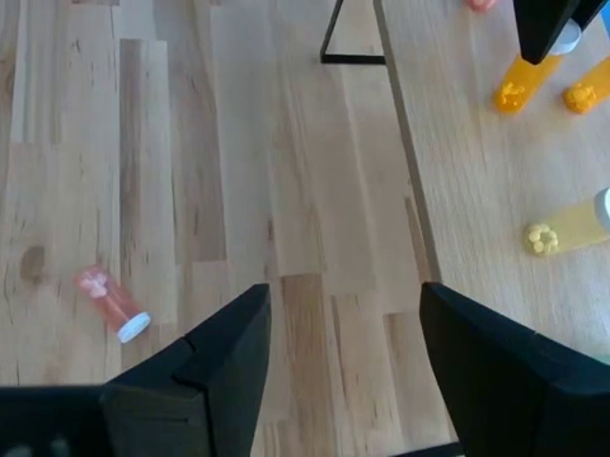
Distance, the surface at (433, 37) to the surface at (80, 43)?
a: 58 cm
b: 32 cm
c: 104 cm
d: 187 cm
b

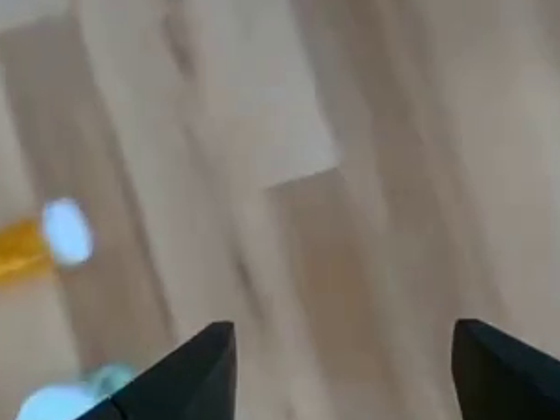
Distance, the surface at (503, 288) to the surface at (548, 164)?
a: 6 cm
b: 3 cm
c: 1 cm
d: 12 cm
a

